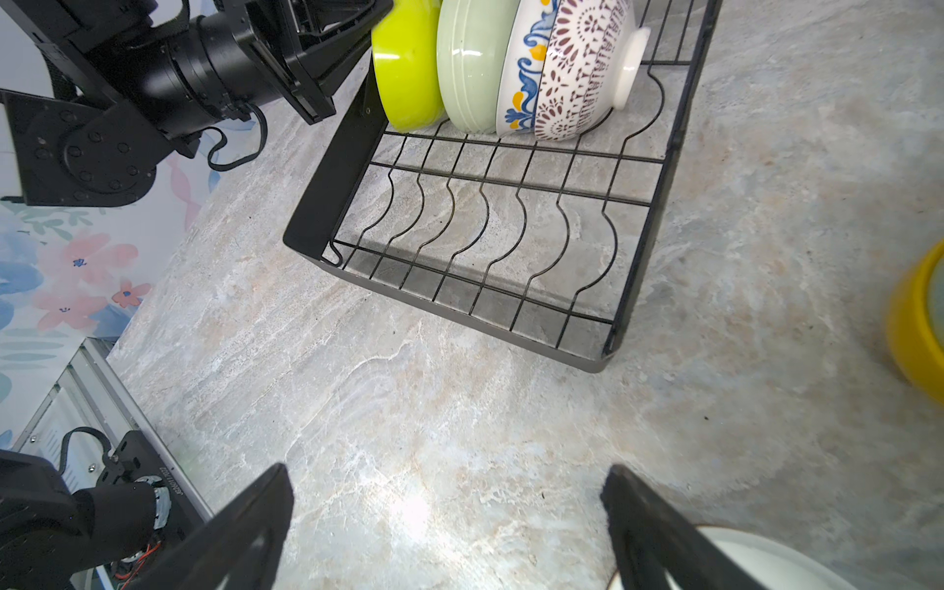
The end effector points straight at the yellow bowl at pixel (404, 33) after shifting 3.7cm left and 14.1cm up.
I can touch the pale green bowl at pixel (473, 33) with my fingertips by moving 1.4cm right, 14.0cm up and 24.0cm forward.
Depth-wise, along the approach, the yellow bowl at pixel (404, 33) lies in front of the fingers by 24.1cm.
